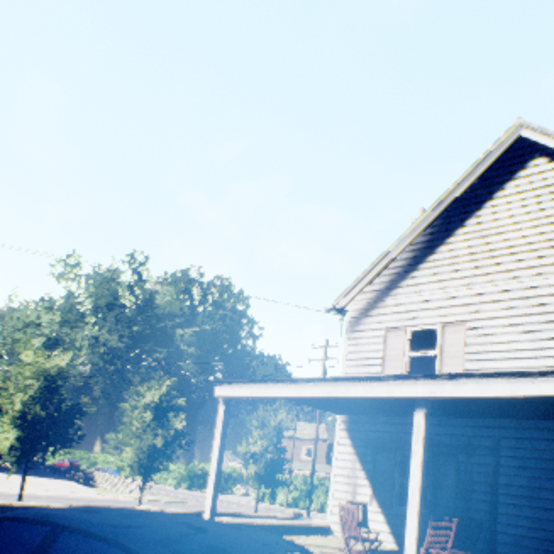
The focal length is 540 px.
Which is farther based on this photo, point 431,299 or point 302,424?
point 302,424

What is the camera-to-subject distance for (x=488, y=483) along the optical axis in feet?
41.2

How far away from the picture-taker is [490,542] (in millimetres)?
11994

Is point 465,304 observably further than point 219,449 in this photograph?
Yes

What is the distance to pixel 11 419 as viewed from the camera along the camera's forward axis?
68.6 ft

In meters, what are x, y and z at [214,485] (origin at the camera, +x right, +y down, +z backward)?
(-1.43, 4.77, -11.73)

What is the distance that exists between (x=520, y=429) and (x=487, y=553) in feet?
9.92

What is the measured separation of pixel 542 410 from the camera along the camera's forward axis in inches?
443

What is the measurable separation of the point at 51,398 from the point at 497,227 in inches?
762

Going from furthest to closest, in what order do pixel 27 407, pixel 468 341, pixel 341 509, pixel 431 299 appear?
pixel 27 407
pixel 431 299
pixel 468 341
pixel 341 509

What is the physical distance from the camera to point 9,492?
3015 centimetres

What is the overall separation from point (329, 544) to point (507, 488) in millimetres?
4408

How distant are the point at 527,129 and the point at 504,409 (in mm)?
7570

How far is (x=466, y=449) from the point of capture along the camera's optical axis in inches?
519

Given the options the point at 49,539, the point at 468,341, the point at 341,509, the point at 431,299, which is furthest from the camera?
the point at 431,299

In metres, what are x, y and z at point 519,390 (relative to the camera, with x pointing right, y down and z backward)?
(3.67, 1.75, -8.13)

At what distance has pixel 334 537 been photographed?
14.0 m

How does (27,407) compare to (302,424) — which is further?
(302,424)

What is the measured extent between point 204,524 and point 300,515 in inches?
1168

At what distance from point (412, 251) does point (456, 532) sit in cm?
822

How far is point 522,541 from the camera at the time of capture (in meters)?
11.6

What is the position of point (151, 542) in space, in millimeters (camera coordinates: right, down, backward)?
(-627, 1331, -2516)

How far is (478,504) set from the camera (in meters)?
12.5
